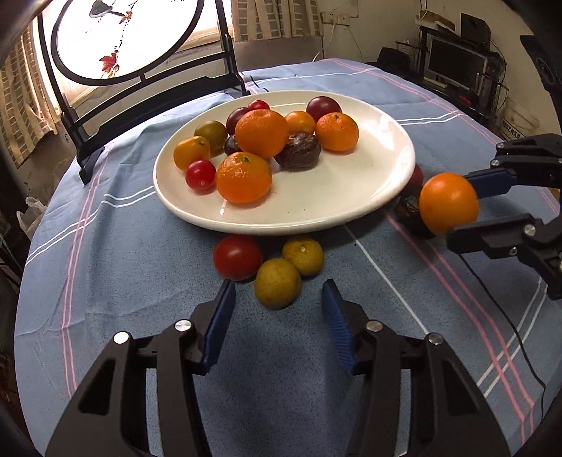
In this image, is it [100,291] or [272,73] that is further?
[272,73]

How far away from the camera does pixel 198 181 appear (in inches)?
6.63

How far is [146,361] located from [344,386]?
9.6 cm

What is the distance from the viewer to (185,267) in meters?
0.14

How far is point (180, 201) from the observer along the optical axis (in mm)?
155

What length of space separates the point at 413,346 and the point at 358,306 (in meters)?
0.03

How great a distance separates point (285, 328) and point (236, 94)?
41.2 cm

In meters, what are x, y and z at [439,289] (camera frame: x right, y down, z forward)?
(0.112, 0.040, 0.114)

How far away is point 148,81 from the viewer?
0.888ft

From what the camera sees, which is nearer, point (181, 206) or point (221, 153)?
point (181, 206)

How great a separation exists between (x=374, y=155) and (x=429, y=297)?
0.14 m

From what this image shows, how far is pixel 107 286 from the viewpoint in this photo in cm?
13.4

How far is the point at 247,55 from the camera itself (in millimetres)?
809

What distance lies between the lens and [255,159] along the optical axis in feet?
0.51

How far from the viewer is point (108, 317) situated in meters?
0.12

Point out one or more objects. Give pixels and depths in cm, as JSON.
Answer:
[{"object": "yellow-green citrus", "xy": [278, 287], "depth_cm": 11.2}]

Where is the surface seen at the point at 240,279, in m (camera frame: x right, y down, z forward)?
(-0.023, 0.029, 0.128)

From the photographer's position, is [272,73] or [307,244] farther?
[272,73]
